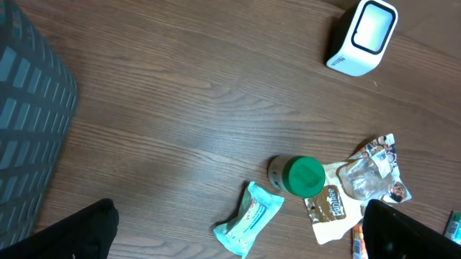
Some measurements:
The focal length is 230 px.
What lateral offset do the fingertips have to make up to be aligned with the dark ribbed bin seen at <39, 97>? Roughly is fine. It comes to 21 cm left.
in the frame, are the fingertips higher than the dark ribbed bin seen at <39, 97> No.
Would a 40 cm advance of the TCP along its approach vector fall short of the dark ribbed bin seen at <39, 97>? no
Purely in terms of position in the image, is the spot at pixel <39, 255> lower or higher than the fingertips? The spot at pixel <39, 255> is lower in the image.
